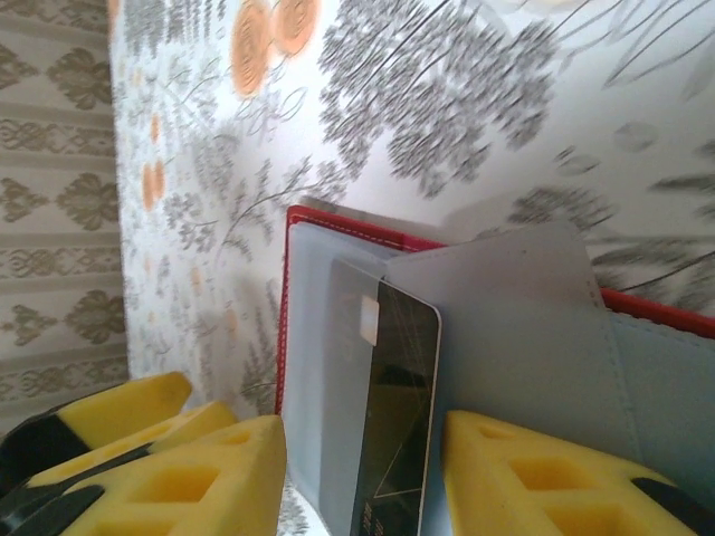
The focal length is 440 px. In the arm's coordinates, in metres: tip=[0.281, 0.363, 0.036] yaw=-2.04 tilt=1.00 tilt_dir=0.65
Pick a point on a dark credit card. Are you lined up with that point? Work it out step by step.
Dark credit card: at (400, 413)
Where the gripper would land, going straight down: (406, 420)
Gap right in the picture ≈ -0.004 m
Gap up in the picture ≈ 0.000 m
Picture right, in the arm's axes = (cos(yaw), sin(yaw)) = (cos(-2.04), sin(-2.04)) = (-0.452, -0.892)
Picture up, in the arm's axes = (-sin(yaw), cos(yaw)) = (0.892, -0.452)
Move = gap right × picture right + gap up × picture up = -0.004 × (-0.452, -0.892) + 0.000 × (0.892, -0.452) = (0.002, 0.004) m
New position = tip + move = (0.281, 0.363) + (0.002, 0.004) = (0.283, 0.367) m
Distance to move = √(0.002² + 0.004²) = 0.004 m
Lined up (within 0.02 m)? 0.004 < 0.02, so yes
